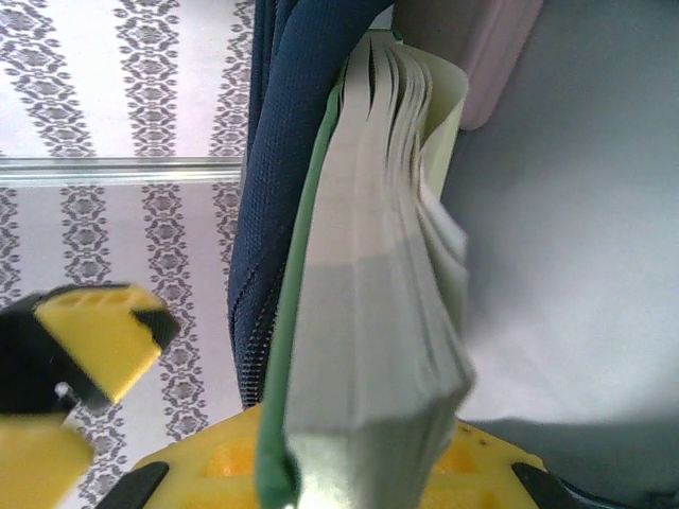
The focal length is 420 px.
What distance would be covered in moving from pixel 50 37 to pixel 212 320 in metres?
0.50

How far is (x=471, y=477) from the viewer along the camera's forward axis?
6.0 cm

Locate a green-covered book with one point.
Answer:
(371, 317)

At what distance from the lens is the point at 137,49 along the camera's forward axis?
0.53 meters

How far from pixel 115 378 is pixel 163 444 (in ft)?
2.01

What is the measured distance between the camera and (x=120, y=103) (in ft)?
2.06

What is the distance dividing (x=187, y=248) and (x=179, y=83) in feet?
1.05

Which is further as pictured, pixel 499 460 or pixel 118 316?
pixel 118 316

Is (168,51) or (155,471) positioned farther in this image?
(168,51)

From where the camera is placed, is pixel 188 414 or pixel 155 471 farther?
pixel 188 414

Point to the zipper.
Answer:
(255,361)

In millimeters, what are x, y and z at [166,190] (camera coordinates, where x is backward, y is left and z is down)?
(-824, 344, -136)

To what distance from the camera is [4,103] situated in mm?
583

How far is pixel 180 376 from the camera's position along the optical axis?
749mm

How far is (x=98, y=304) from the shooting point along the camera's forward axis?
185 mm

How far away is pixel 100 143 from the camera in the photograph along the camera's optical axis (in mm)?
719

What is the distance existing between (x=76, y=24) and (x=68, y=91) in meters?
0.13

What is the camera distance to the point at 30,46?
0.50m

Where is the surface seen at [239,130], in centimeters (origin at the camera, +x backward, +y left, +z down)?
(-76.2, 18.4, -23.5)
